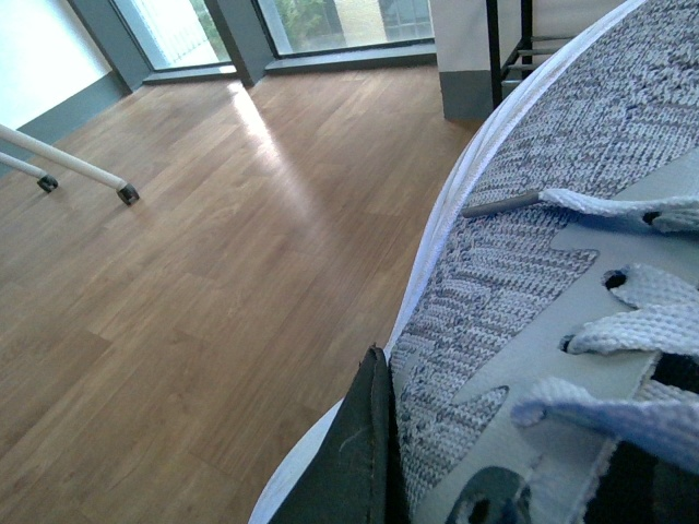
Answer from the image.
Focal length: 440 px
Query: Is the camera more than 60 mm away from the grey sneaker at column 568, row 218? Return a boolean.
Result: True
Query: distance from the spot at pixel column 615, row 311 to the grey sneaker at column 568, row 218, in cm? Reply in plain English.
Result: From the spot at pixel column 615, row 311 to the grey sneaker at column 568, row 218 it is 2.2 cm.
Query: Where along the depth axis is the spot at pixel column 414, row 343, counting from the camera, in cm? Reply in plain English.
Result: The depth of the spot at pixel column 414, row 343 is 8.6 cm.
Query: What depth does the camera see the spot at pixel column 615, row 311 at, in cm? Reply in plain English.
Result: The depth of the spot at pixel column 615, row 311 is 6.7 cm.
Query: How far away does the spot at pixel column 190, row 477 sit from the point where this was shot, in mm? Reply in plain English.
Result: The camera is separated from the spot at pixel column 190, row 477 by 603 mm.
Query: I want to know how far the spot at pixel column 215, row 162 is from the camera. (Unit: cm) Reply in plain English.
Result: Along the camera's viewing axis, the spot at pixel column 215, row 162 is 130.4 cm out.
